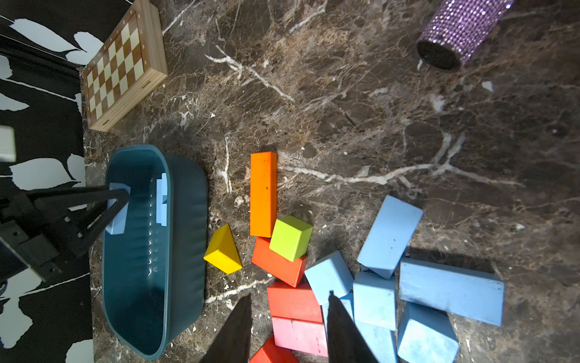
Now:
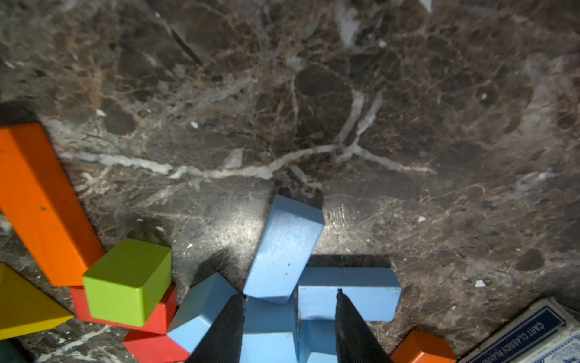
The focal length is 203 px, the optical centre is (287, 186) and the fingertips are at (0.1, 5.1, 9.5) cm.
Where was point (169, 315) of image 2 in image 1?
[300, 273]
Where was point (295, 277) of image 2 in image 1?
[398, 253]
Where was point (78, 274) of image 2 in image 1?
[266, 229]
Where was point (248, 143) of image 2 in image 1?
[373, 163]
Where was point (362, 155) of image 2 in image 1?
[453, 171]
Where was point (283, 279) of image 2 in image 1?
[389, 252]
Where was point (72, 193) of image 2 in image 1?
[275, 186]
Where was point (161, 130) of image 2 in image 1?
[327, 155]
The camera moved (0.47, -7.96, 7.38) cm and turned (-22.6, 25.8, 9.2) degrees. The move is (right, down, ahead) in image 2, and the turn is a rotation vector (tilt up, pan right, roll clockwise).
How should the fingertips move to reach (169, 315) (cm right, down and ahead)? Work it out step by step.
Match in image 1: (300, 273)
Lens distortion: small
Corrected for the turn = (300, 273) rotated by (22.6, -25.8, -9.2) degrees = (214, 194)
Shift in y = 194 − 315 = -121 px
Pixels from centre = 194 − 186 = 8 px
Depth = (focal length × move down − pixels from centre × move ahead) ÷ shift = (203 × (-7.96) − 8 × 7.38) ÷ (-121) = (-1615.88 − 59.04) ÷ (-121) = -1674.92 ÷ (-121) = 13.8 cm
Right of the camera ≈ -8.0 cm
Down from the camera ≈ 8.2 cm
Offset = (right, down, depth) − fingertips = (-8.0, 8.2, 13.8) − (0.1, 5.1, 9.5) = (-8.1, 3.1, 4.3) cm
Would the fingertips close on that exact spot? no
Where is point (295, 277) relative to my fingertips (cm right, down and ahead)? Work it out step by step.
Match in image 1: (398, 253)
Lens distortion: small
Corrected for the turn = (398, 253) rotated by (22.6, -25.8, -9.2) degrees = (296, 158)
Shift in y = 158 − 277 = -119 px
Pixels from centre = 158 − 186 = -28 px
Depth = (focal length × move down − pixels from centre × move ahead) ÷ shift = (203 × (-7.96) − (-28) × 7.38) ÷ (-119) = (-1615.88 − (-206.64)) ÷ (-119) = -1409.24 ÷ (-119) = 11.8 cm
Right of the camera ≈ 0.5 cm
Down from the camera ≈ 4.9 cm
Offset = (right, down, depth) − fingertips = (0.5, 4.9, 11.8) − (0.1, 5.1, 9.5) = (0.4, -0.2, 2.3) cm
Would the fingertips close on that exact spot? no
